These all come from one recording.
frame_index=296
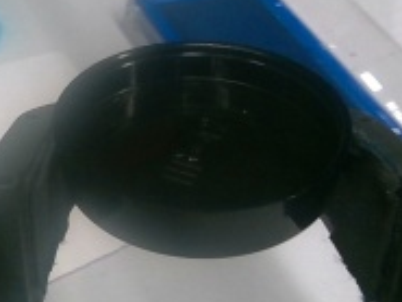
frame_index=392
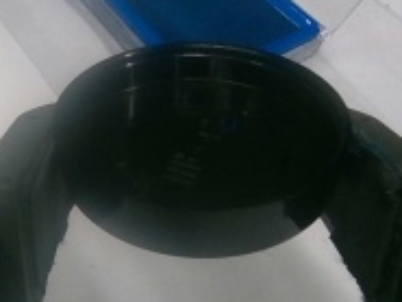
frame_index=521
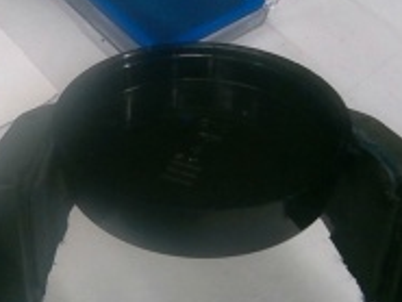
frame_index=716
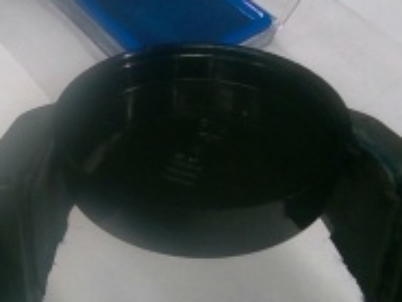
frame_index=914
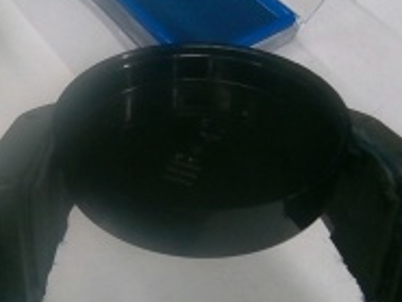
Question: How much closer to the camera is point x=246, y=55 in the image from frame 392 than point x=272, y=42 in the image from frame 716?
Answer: 0.179 m

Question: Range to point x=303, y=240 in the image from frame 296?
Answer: roughly 0.208 m

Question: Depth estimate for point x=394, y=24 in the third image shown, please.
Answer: roughly 0.304 m

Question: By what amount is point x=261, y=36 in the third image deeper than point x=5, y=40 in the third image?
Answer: roughly 0.043 m

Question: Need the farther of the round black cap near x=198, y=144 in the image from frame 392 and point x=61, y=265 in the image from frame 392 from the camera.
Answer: point x=61, y=265 in the image from frame 392

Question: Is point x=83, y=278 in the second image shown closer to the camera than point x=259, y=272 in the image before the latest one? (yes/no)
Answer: yes

